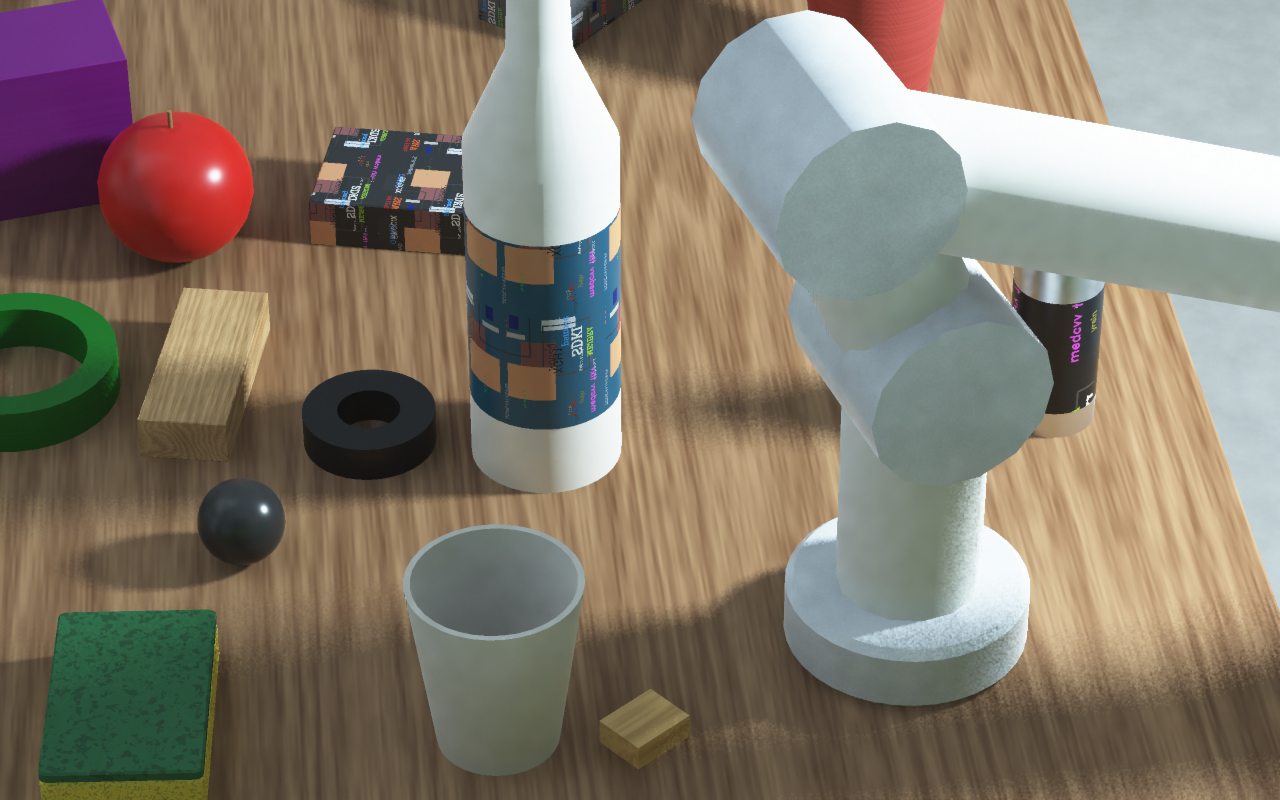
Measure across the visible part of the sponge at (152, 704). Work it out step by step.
Physical span ≈ 7.7 cm
Edges: (47, 704), (214, 704)
Span in pixels = 214 - 47 = 167 px
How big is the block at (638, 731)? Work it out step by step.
Physical span ≈ 3.7 cm
Edges: (612, 749), (677, 707)
Span in pixels = √((677 - 612)² + (749 - 707)²) = 77 px
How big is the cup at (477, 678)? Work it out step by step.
Physical span ≈ 11.3 cm
Edges: (463, 768), (503, 525)
Span in pixels = √((503 - 463)² + (768 - 525)²) = 246 px
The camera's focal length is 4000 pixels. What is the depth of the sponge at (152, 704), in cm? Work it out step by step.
Depth = focal length · physical span / span in pixels = 4000 · 7.7 / 167 = 184.4 cm
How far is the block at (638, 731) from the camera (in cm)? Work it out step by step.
Depth = focal length · physical span / span in pixels = 4000 · 3.7 / 77 = 192.2 cm
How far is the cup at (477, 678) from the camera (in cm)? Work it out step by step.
Depth = focal length · physical span / span in pixels = 4000 · 11.3 / 246 = 183.7 cm
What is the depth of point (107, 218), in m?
2.137
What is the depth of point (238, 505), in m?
1.930
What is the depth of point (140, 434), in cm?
201.7
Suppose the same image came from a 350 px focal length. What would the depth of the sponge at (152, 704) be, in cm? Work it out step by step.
Depth = focal length · physical span / span in pixels = 350 · 7.7 / 167 = 16.1 cm
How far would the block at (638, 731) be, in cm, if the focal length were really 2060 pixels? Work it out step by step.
Depth = focal length · physical span / span in pixels = 2060 · 3.7 / 77 = 99.0 cm
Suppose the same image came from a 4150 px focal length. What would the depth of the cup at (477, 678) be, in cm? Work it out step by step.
Depth = focal length · physical span / span in pixels = 4150 · 11.3 / 246 = 190.6 cm
